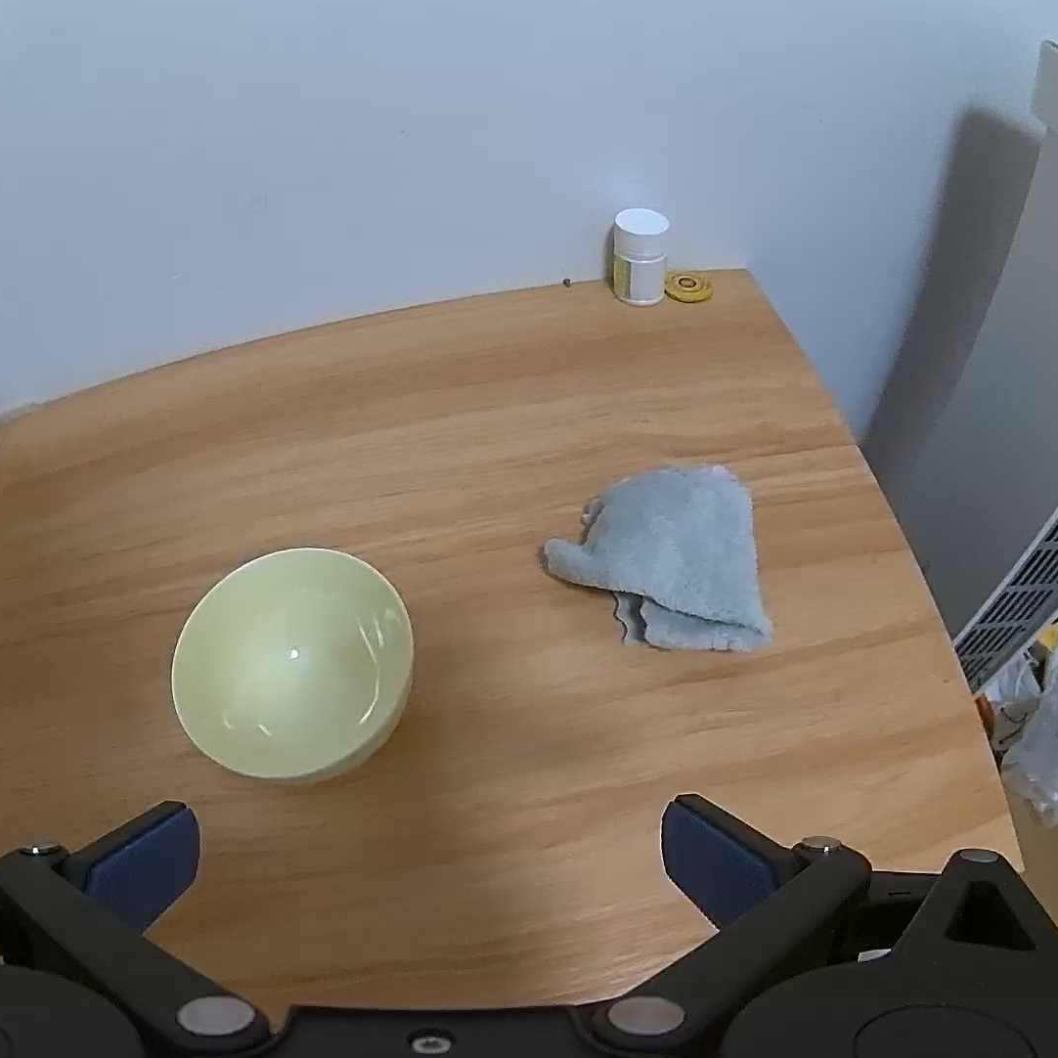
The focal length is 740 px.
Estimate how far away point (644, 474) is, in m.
0.360
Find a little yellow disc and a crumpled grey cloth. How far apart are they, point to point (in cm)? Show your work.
Little yellow disc: at (691, 288), depth ≈ 50.3 cm
Crumpled grey cloth: at (677, 560), depth ≈ 34.3 cm
Offset in the image plane ≈ 24.3 cm
Depth offset = 50.3 − 34.3 = 16.0 cm
Straight-line distance = √(offset in the image plane² + depth offset²) = √(24.3² + 16.0²) = 29.1 cm
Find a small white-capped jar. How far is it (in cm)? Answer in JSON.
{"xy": [639, 257], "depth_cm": 46.5}
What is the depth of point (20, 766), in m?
0.394
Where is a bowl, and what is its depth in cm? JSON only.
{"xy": [292, 665], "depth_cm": 36.7}
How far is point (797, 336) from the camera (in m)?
0.582
